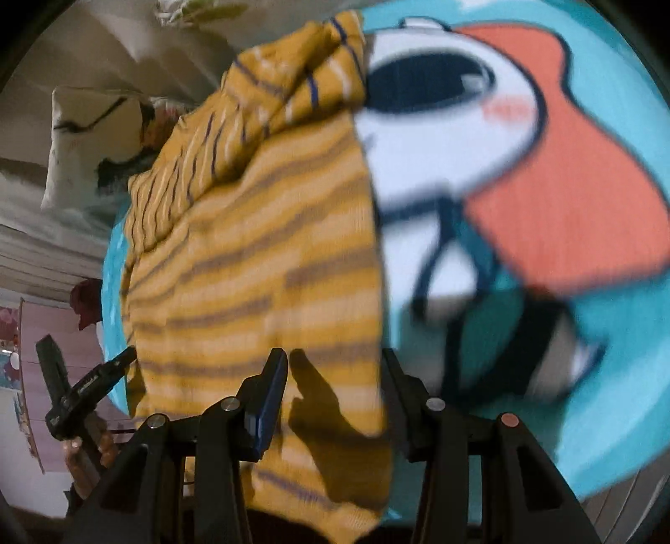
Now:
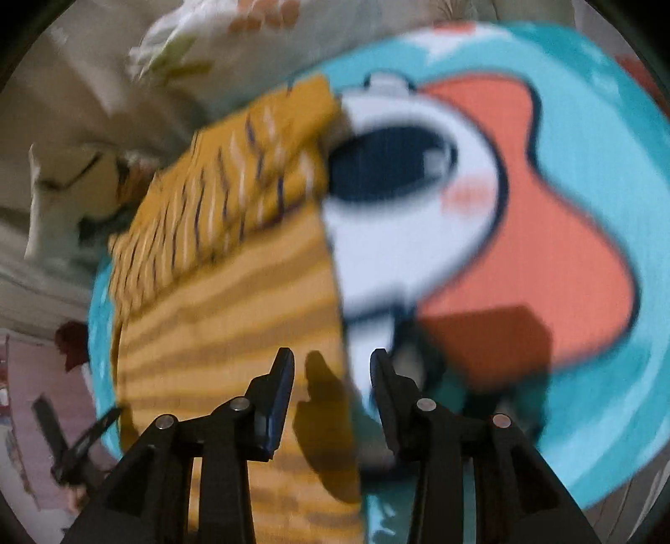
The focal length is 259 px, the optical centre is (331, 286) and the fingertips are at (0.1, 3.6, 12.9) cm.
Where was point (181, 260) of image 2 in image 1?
[198, 182]
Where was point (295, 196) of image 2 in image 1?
[330, 95]
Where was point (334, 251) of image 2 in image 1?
[370, 153]
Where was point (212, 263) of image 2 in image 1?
[229, 179]
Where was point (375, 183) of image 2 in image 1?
[414, 98]
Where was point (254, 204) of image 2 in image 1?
[280, 111]
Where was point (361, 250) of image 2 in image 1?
[401, 151]
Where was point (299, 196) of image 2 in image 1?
[334, 96]
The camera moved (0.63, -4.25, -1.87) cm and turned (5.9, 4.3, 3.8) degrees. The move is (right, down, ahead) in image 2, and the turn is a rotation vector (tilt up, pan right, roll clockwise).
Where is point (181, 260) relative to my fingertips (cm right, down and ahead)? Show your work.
In image 1: (198, 182)
Lens distortion: too large to triangulate
Depth by eye ≈ 22.0 cm
Right of the camera ≈ -14.6 cm
Down from the camera ≈ -2.6 cm
From the fingertips = (right, down, depth) - fingertips = (-14.6, -2.6, 22.0) - (0.1, 3.6, 12.9) = (-14.7, -6.2, 9.1) cm
If I closed now, would that point be between the fingertips? no
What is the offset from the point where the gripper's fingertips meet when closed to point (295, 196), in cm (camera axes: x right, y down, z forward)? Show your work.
In image 1: (330, 95)
Lens distortion: too large to triangulate
Depth by eye ≈ 17.0 cm
Right of the camera ≈ -2.5 cm
Down from the camera ≈ -6.3 cm
From the fingertips = (right, down, depth) - fingertips = (-2.5, -6.3, 17.0) - (0.1, 3.6, 12.9) = (-2.6, -9.9, 4.1) cm
If I closed now, would that point be between the fingertips? no
